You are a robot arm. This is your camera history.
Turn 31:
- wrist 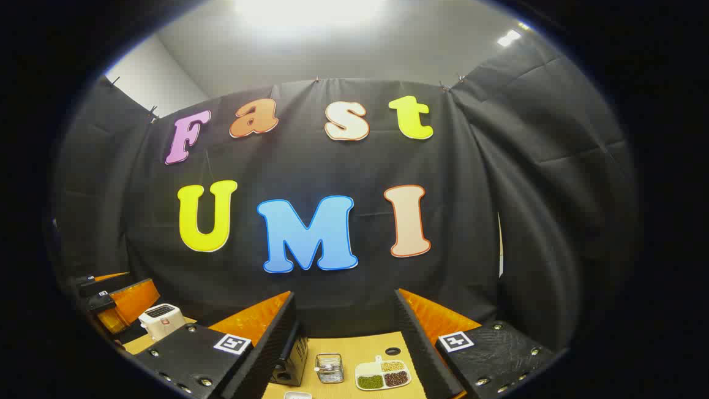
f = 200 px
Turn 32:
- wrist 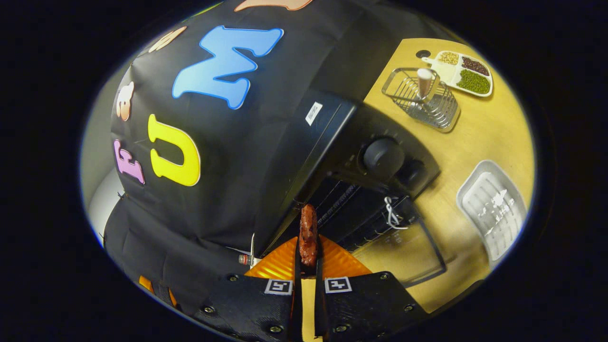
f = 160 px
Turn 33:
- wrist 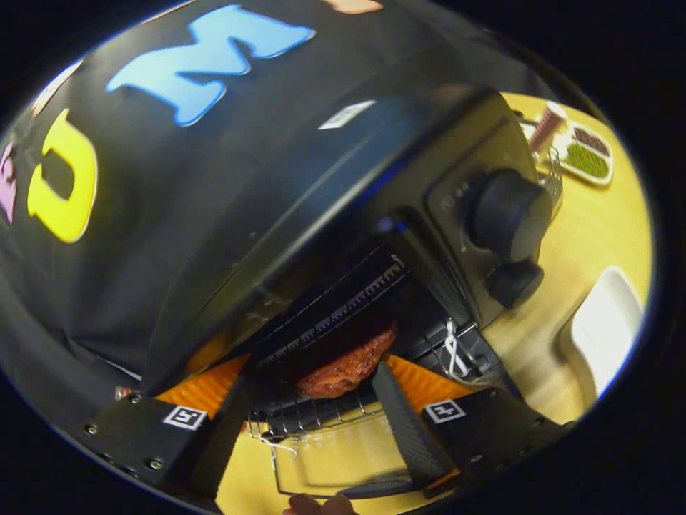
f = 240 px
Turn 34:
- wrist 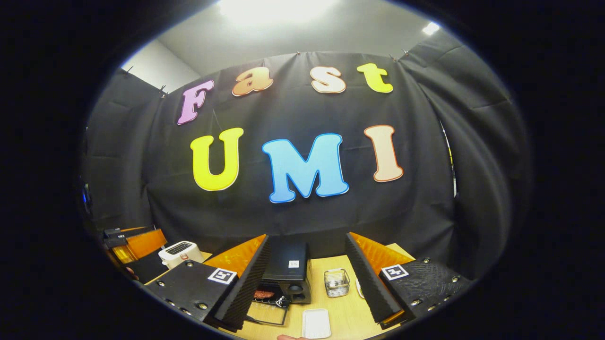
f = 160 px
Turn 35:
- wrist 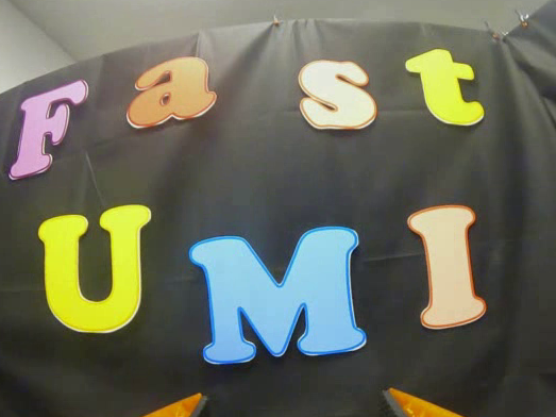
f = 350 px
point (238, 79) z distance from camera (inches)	32.0
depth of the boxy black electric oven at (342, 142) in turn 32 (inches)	4.5
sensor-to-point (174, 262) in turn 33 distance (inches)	14.6
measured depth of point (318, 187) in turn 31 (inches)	27.2
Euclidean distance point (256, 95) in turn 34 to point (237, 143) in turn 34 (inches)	12.0
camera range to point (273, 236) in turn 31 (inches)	25.0
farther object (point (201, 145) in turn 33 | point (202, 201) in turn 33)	point (202, 201) in turn 33
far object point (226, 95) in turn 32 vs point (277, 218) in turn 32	point (226, 95) in turn 32
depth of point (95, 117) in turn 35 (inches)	31.3
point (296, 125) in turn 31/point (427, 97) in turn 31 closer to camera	point (296, 125) in turn 31
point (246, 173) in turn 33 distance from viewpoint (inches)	12.9
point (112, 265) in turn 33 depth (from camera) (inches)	11.7
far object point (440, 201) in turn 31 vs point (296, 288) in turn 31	point (440, 201) in turn 31
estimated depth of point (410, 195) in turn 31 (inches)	27.9
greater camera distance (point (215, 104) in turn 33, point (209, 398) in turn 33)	point (215, 104) in turn 33
